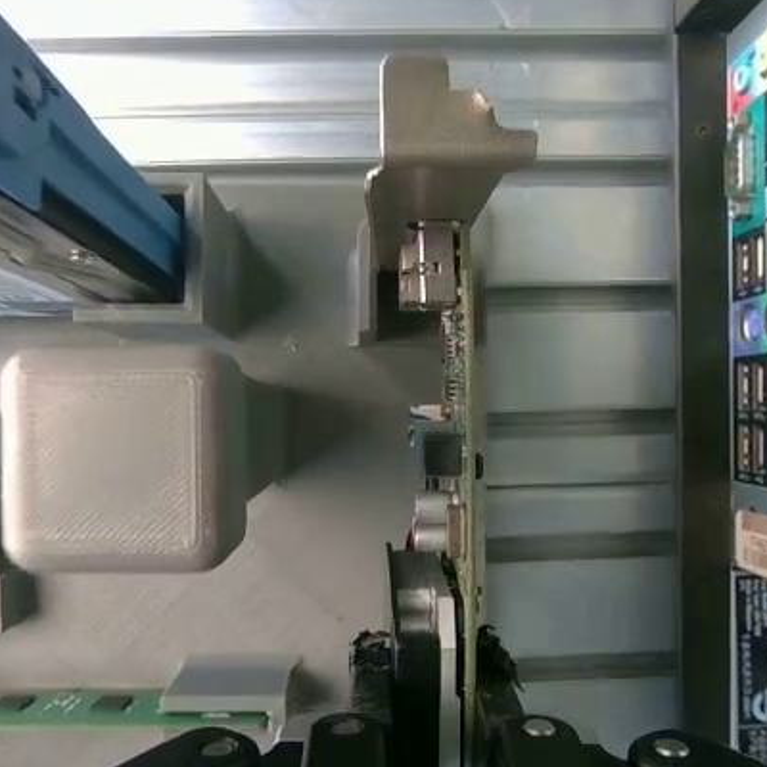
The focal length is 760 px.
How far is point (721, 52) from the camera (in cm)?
22.0
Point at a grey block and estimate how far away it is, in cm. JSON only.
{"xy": [123, 438], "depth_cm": 9.4}
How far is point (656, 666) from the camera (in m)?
0.245
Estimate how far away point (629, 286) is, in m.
0.241
